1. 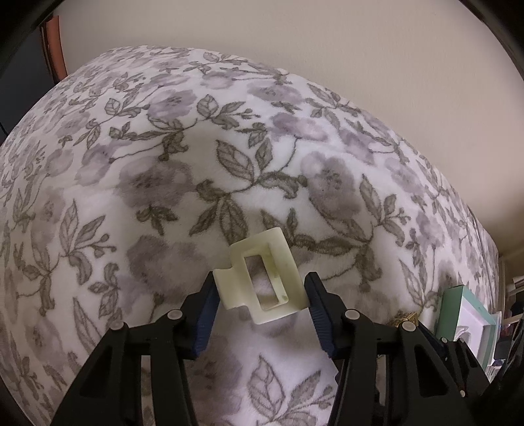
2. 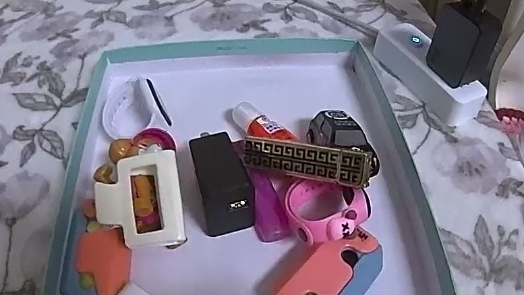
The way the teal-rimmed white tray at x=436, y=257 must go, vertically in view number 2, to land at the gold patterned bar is up.
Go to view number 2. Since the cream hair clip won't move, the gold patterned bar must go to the left in the image to meet it.
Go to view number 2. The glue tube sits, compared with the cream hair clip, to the right in the photo.
